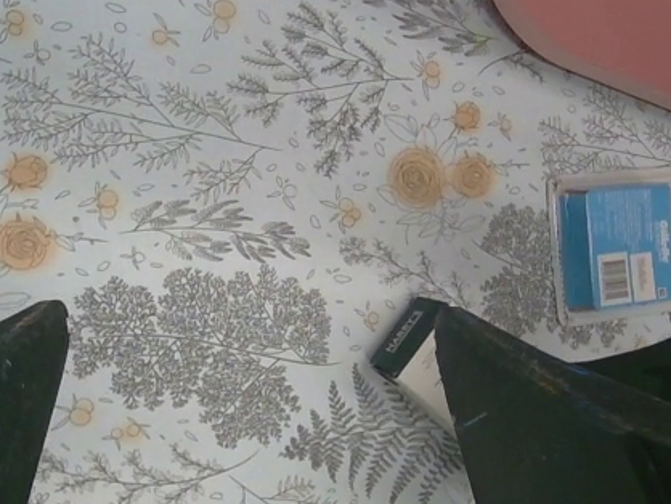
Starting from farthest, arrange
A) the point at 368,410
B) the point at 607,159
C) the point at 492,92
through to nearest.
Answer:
1. the point at 607,159
2. the point at 492,92
3. the point at 368,410

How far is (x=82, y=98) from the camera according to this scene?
333mm

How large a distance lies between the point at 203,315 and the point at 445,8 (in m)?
0.251

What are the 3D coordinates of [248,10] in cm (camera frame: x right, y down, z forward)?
(-5.2, -14.4, 36.8)

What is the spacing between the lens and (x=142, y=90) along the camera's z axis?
34.5cm

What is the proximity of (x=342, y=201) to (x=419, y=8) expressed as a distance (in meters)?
0.136

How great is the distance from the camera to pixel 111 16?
1.111ft

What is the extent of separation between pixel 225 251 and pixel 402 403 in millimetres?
149

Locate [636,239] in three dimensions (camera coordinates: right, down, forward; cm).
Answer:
(20.0, -0.8, 44.7)

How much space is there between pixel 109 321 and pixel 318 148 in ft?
0.526

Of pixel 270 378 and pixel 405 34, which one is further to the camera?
pixel 405 34

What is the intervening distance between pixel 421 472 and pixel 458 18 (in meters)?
0.294

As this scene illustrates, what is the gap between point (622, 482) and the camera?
0.080 metres

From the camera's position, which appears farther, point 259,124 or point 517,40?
point 517,40

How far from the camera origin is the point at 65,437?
33.0 cm

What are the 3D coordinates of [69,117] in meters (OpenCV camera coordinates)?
(-0.146, -0.074, 0.330)

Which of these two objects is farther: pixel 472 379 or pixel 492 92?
pixel 492 92

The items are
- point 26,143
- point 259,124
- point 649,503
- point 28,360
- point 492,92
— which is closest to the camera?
point 649,503

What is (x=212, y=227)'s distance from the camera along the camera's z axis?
36.0cm

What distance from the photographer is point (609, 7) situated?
43.1cm

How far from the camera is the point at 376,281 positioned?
39.9cm

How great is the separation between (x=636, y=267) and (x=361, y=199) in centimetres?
19.6

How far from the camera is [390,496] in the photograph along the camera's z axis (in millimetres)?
403
